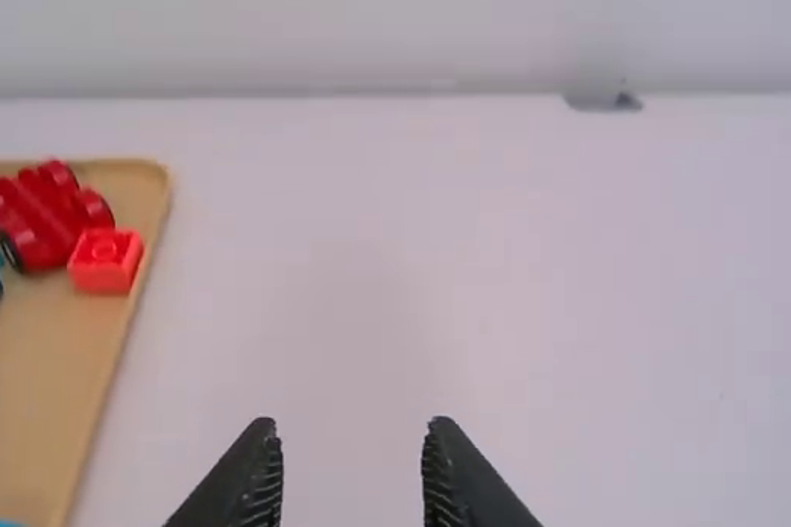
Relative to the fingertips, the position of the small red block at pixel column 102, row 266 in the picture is higher.
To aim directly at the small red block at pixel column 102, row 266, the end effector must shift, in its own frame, down.
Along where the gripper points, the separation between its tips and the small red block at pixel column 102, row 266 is 21.1 centimeters.
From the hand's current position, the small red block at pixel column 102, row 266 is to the left.
